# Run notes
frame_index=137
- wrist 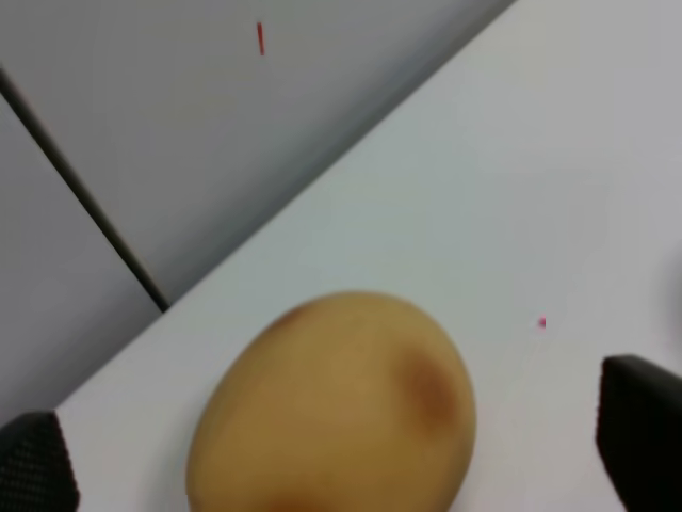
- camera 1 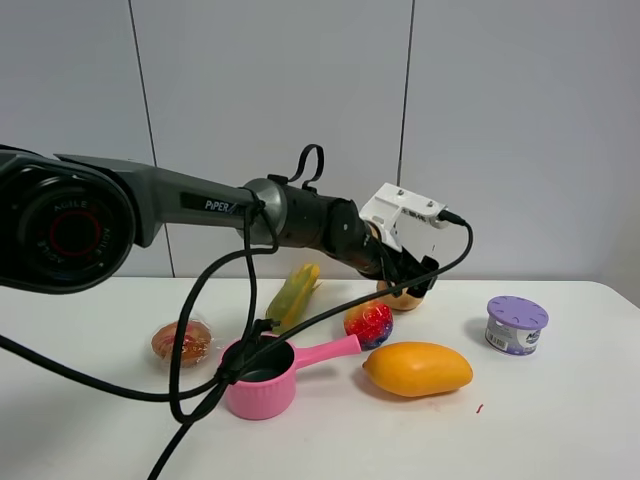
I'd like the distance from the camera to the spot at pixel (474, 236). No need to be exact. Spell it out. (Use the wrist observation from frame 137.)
three hundred nine millimetres
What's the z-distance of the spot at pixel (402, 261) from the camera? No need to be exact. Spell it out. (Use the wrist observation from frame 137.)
three hundred six millimetres
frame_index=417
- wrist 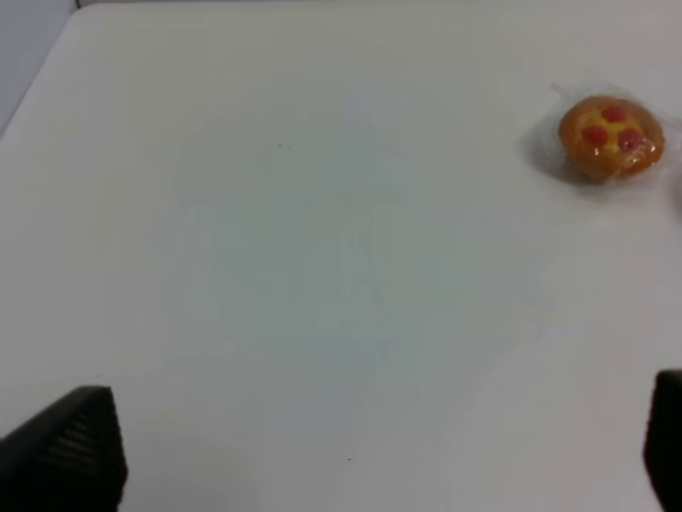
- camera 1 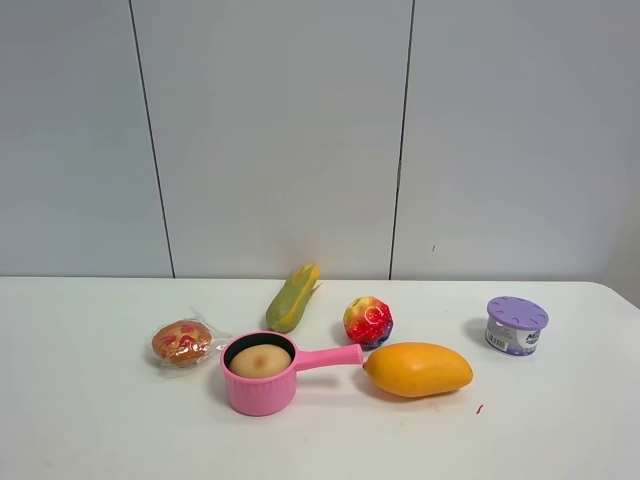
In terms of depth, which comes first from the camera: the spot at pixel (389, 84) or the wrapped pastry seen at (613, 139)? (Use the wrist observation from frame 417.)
the wrapped pastry seen at (613, 139)
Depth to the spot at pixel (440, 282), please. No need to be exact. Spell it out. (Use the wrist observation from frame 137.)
two hundred ninety-six millimetres
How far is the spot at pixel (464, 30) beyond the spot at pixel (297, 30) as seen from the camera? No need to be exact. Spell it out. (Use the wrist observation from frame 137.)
one hundred millimetres
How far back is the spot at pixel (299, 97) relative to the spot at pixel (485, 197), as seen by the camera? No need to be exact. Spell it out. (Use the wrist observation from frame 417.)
eighty-four millimetres
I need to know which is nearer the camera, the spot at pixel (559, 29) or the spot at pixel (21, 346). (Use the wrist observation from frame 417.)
the spot at pixel (21, 346)
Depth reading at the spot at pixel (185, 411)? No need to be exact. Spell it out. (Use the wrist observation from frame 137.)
two hundred seventy-seven millimetres
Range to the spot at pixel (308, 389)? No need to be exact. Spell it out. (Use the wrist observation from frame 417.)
three hundred fifty-nine millimetres
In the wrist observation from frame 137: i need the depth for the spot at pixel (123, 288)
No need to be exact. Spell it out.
three hundred twenty millimetres
